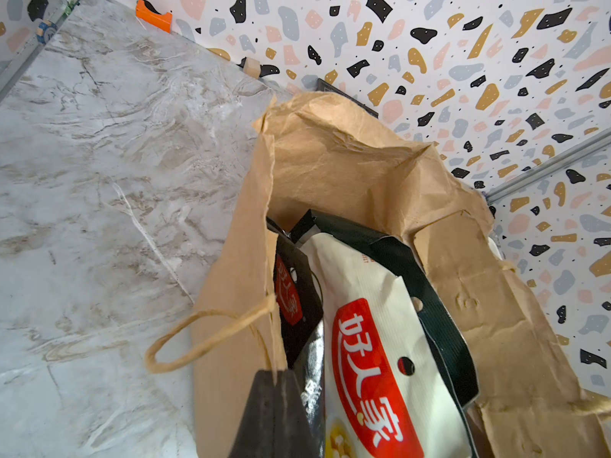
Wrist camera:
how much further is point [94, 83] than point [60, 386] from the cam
0.132 meters
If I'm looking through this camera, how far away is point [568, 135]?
0.751 meters
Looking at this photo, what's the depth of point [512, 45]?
0.567 meters
